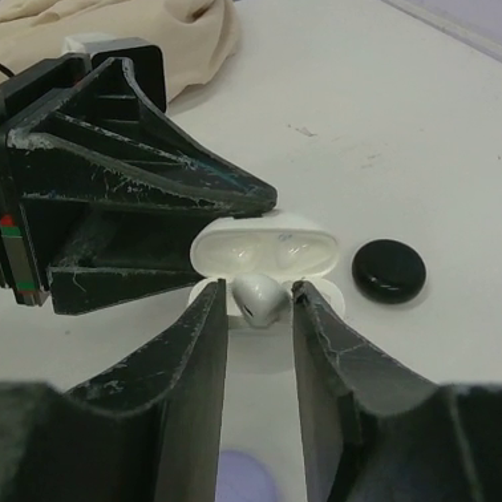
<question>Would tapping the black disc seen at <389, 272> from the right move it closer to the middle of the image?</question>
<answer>yes</answer>
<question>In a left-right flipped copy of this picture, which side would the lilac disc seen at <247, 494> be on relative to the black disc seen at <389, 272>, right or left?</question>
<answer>right</answer>
